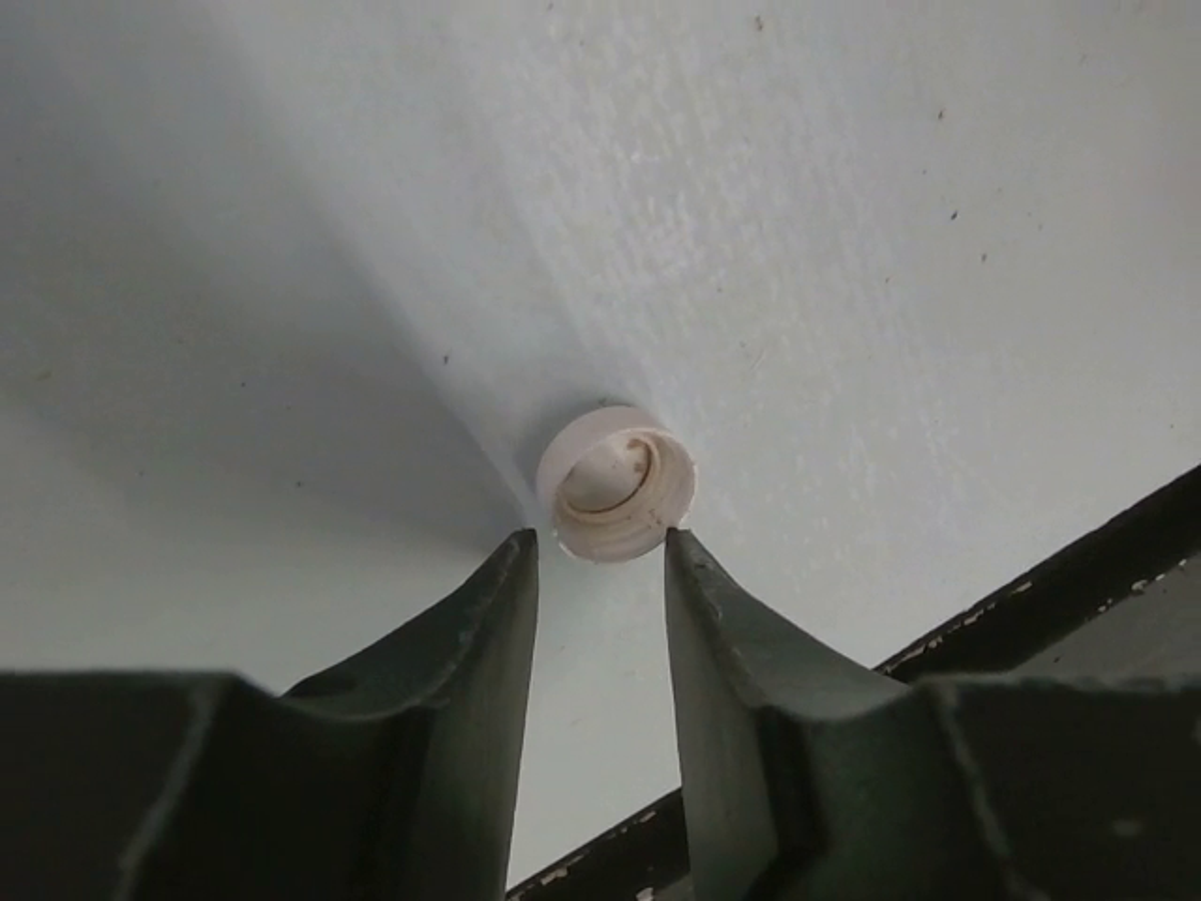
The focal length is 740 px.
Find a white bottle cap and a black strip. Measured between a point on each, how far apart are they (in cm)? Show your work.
White bottle cap: at (614, 473), depth ≈ 14.8 cm
Black strip: at (1098, 571), depth ≈ 22.3 cm
Gap in the image plane ≈ 15.3 cm
Depth gap = 22.3 − 14.8 = 7.5 cm
Straight-line distance = √(gap in the image plane² + depth gap²) = √(15.3² + 7.5²) = 17.0 cm
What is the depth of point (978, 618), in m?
0.215
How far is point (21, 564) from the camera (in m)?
0.123
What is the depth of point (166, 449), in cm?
12.2
